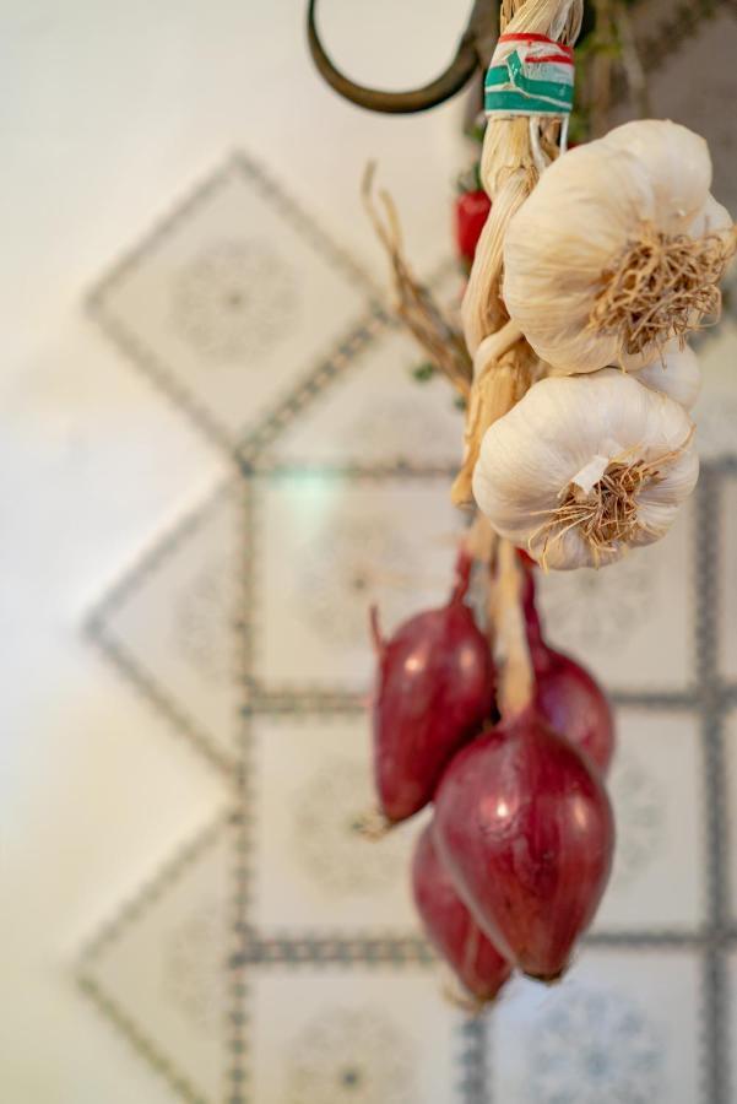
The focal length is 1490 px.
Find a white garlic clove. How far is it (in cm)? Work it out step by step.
Pixel: (611, 245)
Opposite edges: (549, 363), (677, 125)
Size in the image = sqrt((677 - 549)^2 + (363 - 125)^2) = 270 px
Physical size: about 7.1 cm
Distance from the camera = focal length * physical size / size in the image = 1490 * 7.1 / 270 = 39.2 cm
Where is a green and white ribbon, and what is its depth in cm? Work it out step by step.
Pixel: (530, 77)
Opposite edges: (484, 88), (573, 66)
Size in the image = sqrt((573 - 484)^2 + (88 - 66)^2) = 92 px
Physical size: about 2.6 cm
Distance from the camera = focal length * physical size / size in the image = 1490 * 2.6 / 92 = 42.1 cm
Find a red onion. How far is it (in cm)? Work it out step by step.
Pixel: (527, 840)
Opposite edges: (508, 720), (547, 978)
Size in the image = sqrt((547 - 508)^2 + (978 - 720)^2) = 261 px
Physical size: about 8.4 cm
Distance from the camera = focal length * physical size / size in the image = 1490 * 8.4 / 261 = 48.0 cm
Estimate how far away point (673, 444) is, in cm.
41.2
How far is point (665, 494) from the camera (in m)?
0.423
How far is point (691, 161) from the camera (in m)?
0.391
